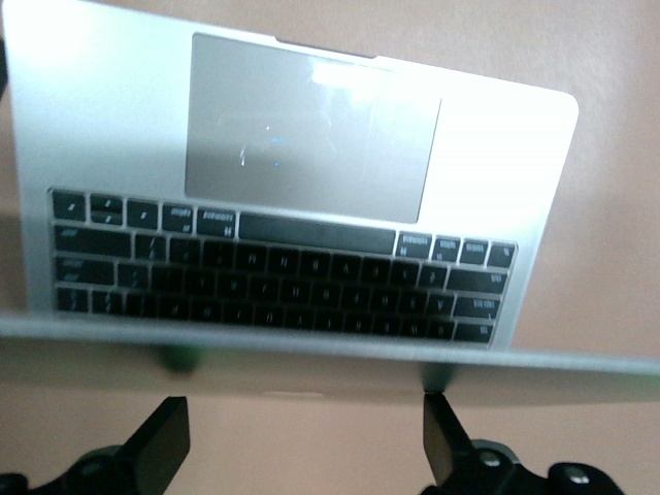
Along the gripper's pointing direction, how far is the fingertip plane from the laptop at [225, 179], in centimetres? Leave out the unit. 6.4
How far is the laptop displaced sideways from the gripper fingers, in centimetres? 4.9 to the left
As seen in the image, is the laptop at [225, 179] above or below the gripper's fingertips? above
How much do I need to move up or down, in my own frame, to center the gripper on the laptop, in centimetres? 9.7 up
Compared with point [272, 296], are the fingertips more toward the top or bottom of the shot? bottom
